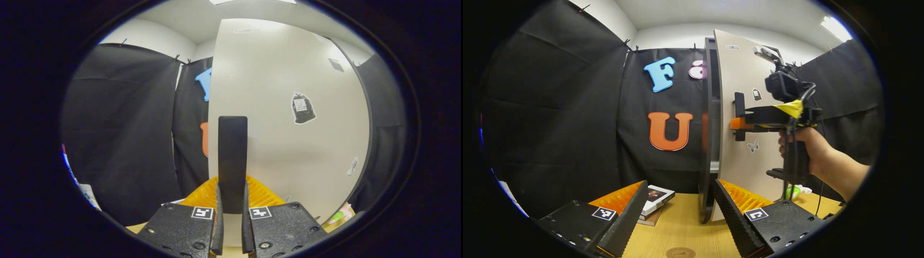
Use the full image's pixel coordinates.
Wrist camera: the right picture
In camera coordinates, pixel (630, 205) has a depth of 0.09m.
In camera coordinates, pixel (624, 64) has a depth of 0.87m.
In camera coordinates, pixel (604, 121) has a depth of 0.70m.
In camera coordinates, pixel (580, 138) has a depth of 0.55m.
